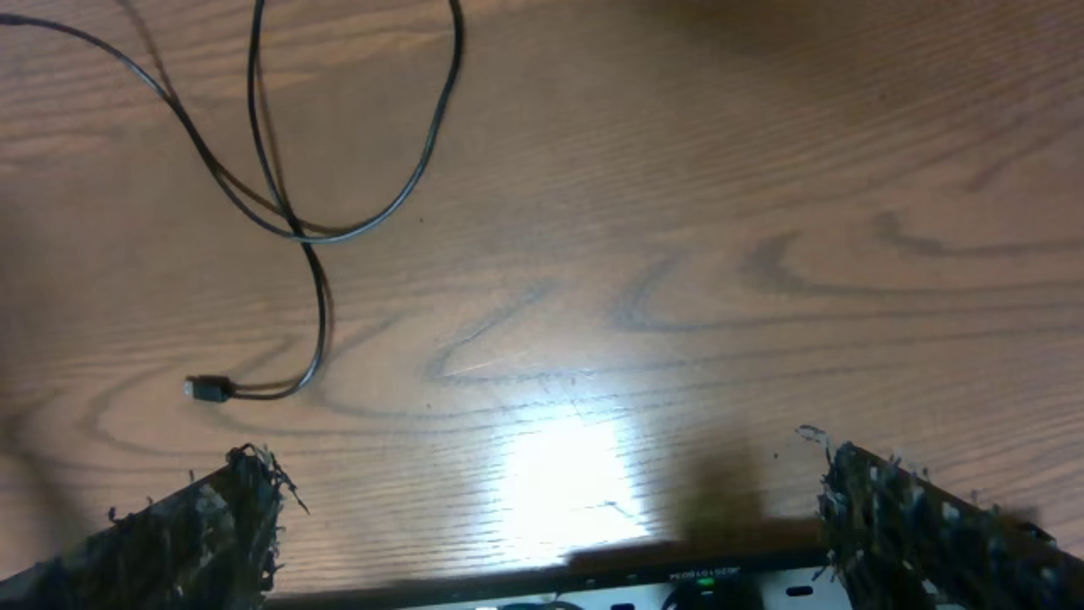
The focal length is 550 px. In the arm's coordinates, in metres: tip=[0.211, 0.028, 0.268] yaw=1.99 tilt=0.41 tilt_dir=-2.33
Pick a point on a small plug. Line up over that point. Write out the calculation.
Small plug: at (209, 388)
Spot straight below the gripper: (606, 333)
Gap right in the image ≈ -0.302 m
Gap up in the image ≈ -0.048 m
Image right, in the arm's axes = (cos(yaw), sin(yaw)) = (cos(1.99), sin(1.99)) = (-0.407, 0.913)
Image up, in the arm's axes = (-sin(yaw), cos(yaw)) = (-0.913, -0.407)
Move = gap right × image right + gap up × image up = -0.302 × (-0.407, 0.913) + (-0.048) × (-0.913, -0.407) = (0.167, -0.256) m
New position = tip + move = (0.211, 0.028) + (0.167, -0.256) = (0.378, -0.228) m
Distance to move = √(0.167² + (-0.256)²) = 0.306 m
Already lined up (within 0.02 m)? 0.306 ≥ 0.02, so no
